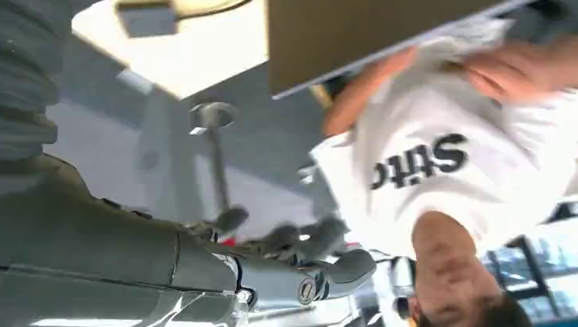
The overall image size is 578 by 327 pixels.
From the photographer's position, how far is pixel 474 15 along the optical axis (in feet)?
0.670

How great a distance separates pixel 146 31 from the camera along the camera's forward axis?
0.453 meters

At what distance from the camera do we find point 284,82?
0.245 m

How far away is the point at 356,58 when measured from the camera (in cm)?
22.6
